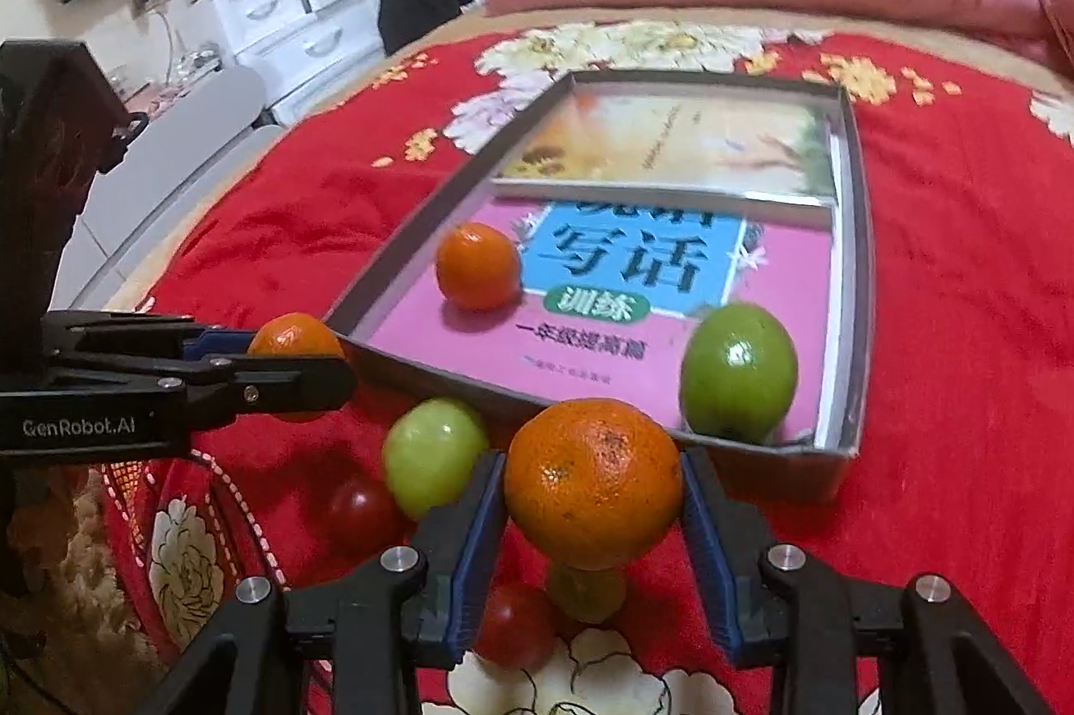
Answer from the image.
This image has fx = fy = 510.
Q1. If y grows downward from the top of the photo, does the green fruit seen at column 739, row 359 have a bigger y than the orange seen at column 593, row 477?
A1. no

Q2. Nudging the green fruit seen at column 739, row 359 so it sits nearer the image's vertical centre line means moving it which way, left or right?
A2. left

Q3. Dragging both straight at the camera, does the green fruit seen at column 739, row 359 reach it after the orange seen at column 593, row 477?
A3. yes

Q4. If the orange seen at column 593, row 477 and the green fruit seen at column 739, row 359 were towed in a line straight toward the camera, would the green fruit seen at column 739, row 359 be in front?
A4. no

